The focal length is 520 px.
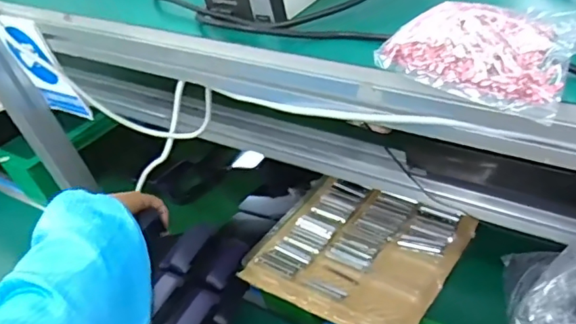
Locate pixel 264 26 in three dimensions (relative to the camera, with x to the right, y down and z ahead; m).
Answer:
(-0.019, -0.132, 0.535)

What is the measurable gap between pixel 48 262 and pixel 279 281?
0.262 meters

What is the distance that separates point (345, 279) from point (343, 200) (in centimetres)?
14.9

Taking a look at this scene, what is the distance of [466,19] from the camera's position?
0.393 m

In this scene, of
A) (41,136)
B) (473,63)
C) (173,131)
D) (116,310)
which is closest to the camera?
(473,63)

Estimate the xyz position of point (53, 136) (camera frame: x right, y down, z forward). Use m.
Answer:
(-0.357, -0.035, 0.895)

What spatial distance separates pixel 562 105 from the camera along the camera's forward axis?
0.340 metres

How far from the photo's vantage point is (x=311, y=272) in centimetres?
67.8

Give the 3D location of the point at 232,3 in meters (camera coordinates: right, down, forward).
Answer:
(-0.049, -0.155, 0.544)

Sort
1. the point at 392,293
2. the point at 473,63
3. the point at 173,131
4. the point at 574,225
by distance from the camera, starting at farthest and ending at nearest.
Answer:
the point at 173,131
the point at 392,293
the point at 574,225
the point at 473,63

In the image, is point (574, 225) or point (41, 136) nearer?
point (574, 225)

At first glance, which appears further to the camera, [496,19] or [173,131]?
[173,131]

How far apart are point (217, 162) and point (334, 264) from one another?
18.80 inches

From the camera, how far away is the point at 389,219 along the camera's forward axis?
0.719 metres

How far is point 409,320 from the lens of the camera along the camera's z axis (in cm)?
57.4

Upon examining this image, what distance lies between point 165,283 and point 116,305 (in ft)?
0.356

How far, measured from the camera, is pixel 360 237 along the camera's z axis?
2.309 feet

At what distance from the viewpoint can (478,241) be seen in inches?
25.87

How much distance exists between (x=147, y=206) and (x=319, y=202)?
24.5cm

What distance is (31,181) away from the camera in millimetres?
1069

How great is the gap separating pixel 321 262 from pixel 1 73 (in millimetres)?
527

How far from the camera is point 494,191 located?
561 millimetres

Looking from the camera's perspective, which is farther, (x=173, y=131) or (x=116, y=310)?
(x=173, y=131)
